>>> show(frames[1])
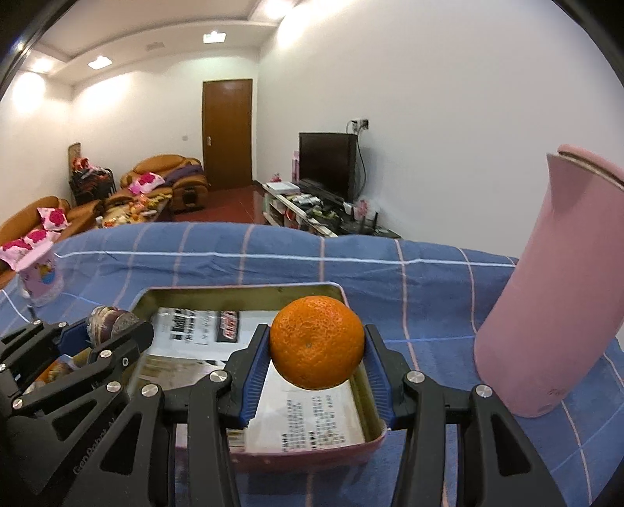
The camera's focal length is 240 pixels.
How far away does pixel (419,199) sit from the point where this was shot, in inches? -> 44 in
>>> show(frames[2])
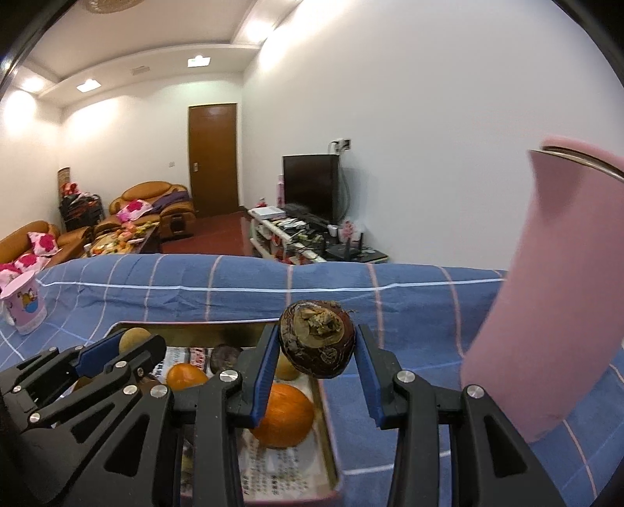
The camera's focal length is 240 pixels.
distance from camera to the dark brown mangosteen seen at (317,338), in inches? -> 4 in
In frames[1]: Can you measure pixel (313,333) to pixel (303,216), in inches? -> 58 in
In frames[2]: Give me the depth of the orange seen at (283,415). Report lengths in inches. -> 5 in
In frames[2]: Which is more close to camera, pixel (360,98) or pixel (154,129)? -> Pixel (360,98)
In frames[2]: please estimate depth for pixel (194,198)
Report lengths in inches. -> 145 in
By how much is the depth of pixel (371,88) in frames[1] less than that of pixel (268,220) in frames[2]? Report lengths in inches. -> 30 in
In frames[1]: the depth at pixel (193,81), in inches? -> 107 in
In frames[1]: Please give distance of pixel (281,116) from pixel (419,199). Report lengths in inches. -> 92 in
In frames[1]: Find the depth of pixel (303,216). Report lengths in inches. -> 60 in
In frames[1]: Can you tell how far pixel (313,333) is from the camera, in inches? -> 4 in
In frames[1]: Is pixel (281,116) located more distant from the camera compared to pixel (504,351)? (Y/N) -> Y
